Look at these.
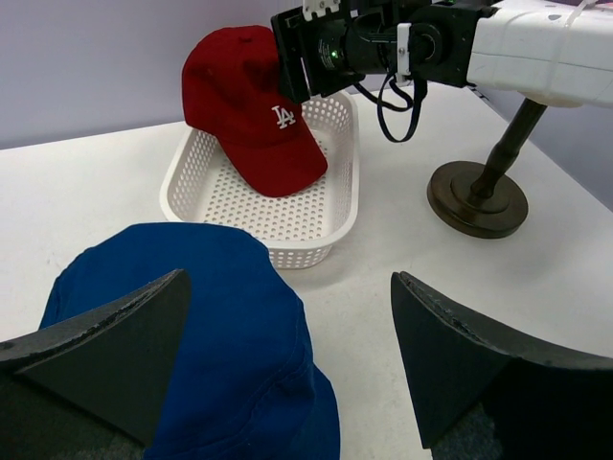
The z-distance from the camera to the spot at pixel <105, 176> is 57.3cm.
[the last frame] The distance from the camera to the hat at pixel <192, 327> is 19.2cm.
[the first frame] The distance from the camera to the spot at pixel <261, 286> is 22.4cm.
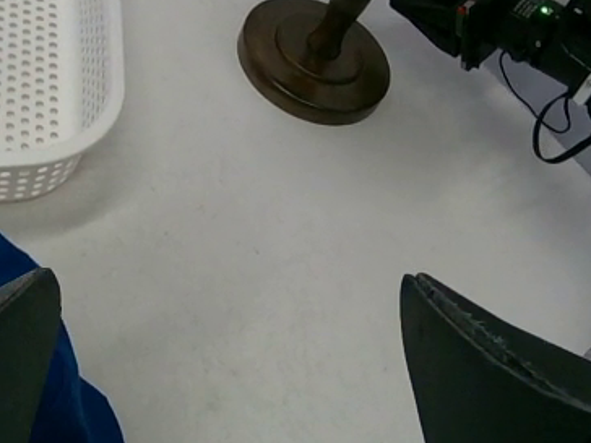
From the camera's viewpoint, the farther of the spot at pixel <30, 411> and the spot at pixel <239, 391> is the spot at pixel <239, 391>.
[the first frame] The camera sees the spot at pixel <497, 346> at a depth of 7.6cm.
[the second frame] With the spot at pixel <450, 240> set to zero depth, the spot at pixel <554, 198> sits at 8.8cm.
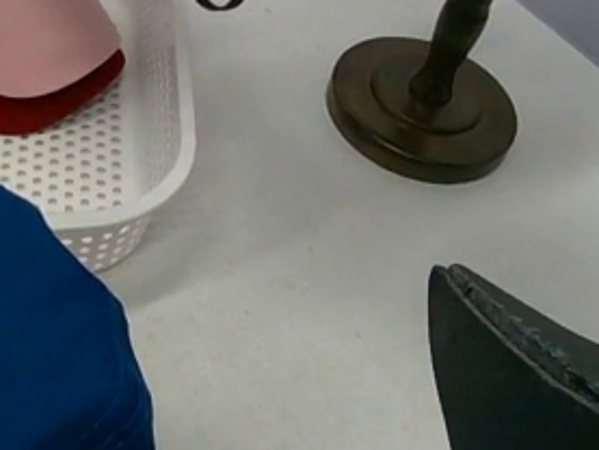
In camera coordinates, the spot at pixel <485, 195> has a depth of 66.3cm.
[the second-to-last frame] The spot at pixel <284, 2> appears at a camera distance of 64.0cm.
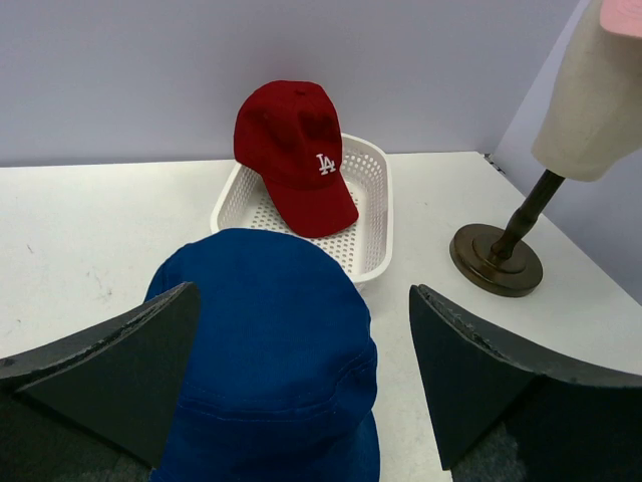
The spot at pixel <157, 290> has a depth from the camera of 25.4cm.
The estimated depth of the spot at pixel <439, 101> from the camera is 82.3cm.
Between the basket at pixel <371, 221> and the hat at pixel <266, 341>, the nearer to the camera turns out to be the hat.
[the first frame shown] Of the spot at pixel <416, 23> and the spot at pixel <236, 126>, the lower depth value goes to the spot at pixel <416, 23>.
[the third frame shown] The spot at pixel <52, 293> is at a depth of 25.0cm.
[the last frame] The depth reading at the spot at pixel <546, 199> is 56.6cm.
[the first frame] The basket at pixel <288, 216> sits 55.1cm from the camera.
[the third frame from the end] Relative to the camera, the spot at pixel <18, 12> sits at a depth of 52.5cm.
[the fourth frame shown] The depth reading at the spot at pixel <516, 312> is 60.2cm.
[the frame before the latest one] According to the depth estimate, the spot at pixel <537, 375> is 10.0cm from the camera.
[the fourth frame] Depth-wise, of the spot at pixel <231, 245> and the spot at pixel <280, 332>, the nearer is the spot at pixel <280, 332>.
